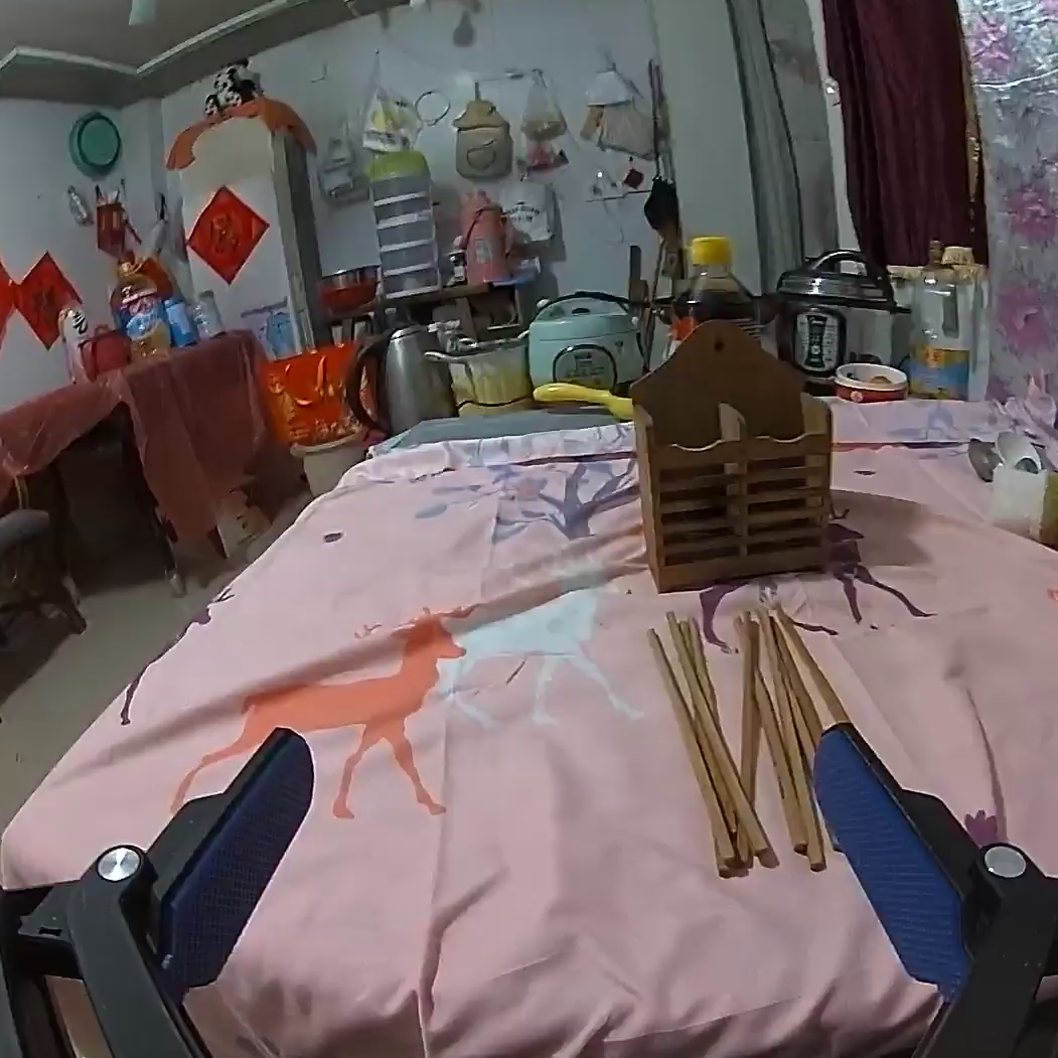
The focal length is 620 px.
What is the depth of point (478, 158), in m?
2.222
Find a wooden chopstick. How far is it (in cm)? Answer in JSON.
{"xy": [684, 711], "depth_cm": 35.5}
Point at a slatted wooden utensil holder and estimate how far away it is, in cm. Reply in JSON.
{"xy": [734, 448], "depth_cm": 43.6}
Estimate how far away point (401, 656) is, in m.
0.437
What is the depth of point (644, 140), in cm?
218.1
